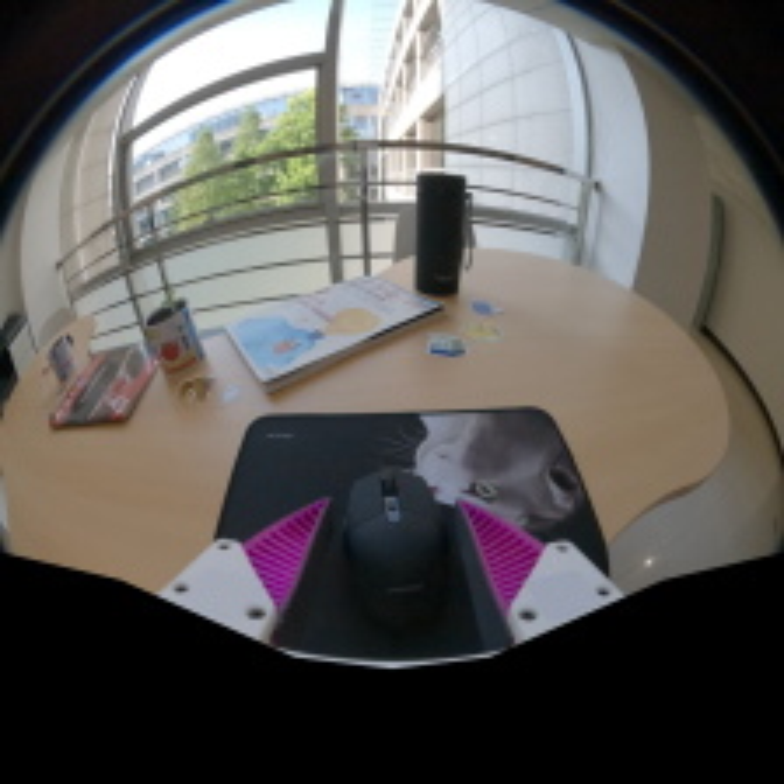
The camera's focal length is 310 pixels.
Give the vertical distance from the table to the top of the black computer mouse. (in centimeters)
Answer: Roughly 4.5 centimetres
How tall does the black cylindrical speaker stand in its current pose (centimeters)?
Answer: Roughly 19.5 centimetres
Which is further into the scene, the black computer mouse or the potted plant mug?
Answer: The potted plant mug
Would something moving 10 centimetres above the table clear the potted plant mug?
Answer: Yes
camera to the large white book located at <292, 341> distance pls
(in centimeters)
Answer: Roughly 37.1 centimetres
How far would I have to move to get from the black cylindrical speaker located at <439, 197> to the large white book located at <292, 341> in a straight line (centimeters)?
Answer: Roughly 30.6 centimetres
